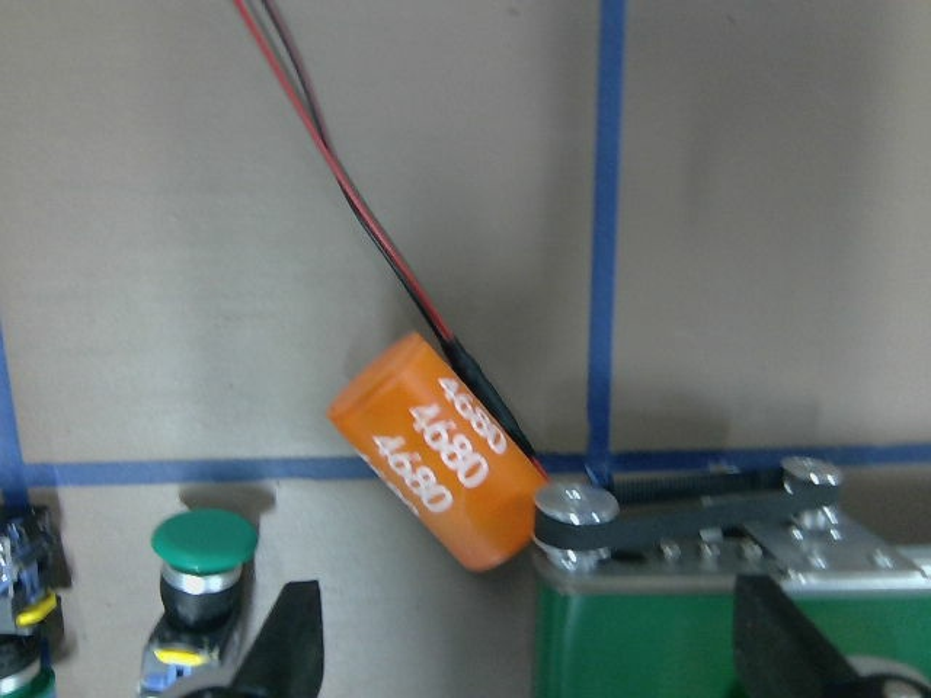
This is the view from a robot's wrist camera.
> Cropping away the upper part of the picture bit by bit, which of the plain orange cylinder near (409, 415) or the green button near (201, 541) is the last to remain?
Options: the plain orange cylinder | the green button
the green button
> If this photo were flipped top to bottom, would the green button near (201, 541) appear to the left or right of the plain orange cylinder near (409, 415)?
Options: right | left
left
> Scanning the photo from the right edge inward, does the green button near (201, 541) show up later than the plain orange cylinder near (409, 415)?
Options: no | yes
yes
